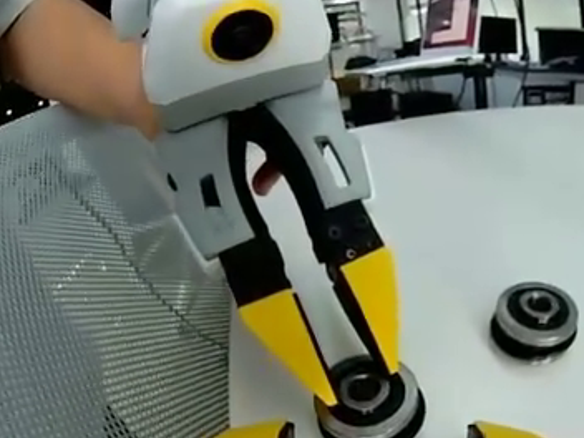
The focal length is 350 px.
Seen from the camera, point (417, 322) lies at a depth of 16.8 cm.
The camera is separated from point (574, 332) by 11.0 cm.
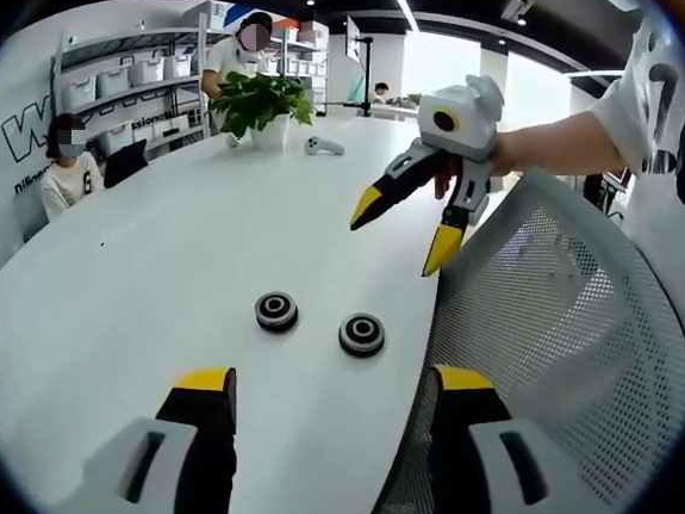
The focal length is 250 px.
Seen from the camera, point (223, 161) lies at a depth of 71.9 cm.
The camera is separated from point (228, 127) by 72.0 cm.
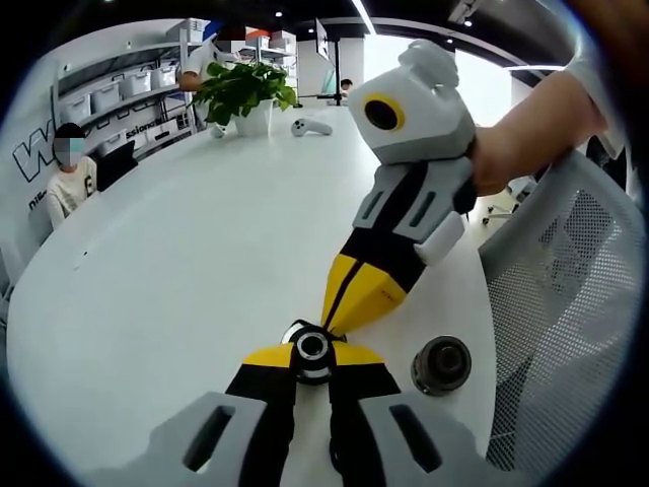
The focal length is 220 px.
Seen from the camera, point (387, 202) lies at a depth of 13.9 cm.
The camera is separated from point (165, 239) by 23.4 cm.
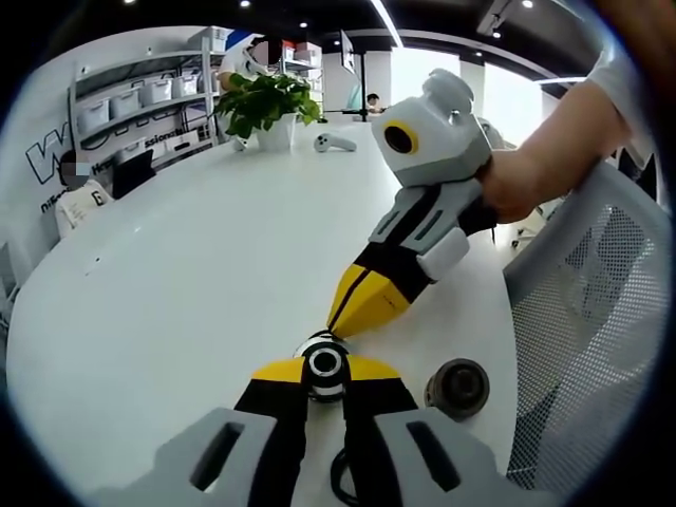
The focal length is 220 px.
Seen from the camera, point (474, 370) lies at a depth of 10.8 cm.
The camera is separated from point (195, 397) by 11.1 cm.
